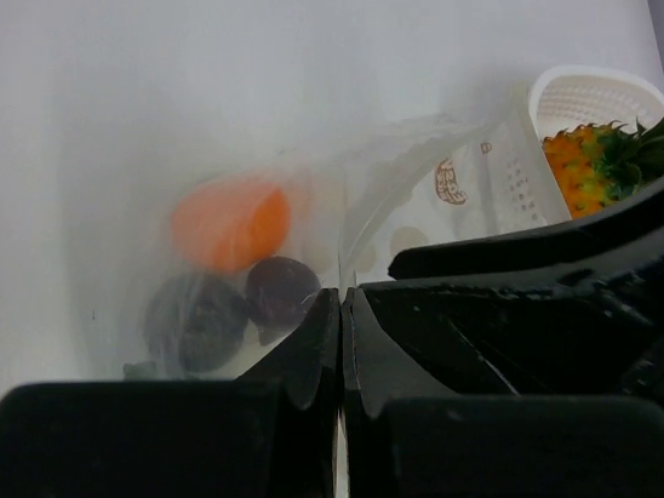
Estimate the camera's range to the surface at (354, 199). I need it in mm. 420 mm
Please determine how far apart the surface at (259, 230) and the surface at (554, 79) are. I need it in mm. 306 mm
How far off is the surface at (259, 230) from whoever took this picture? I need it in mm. 358 mm
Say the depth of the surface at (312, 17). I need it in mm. 432 mm
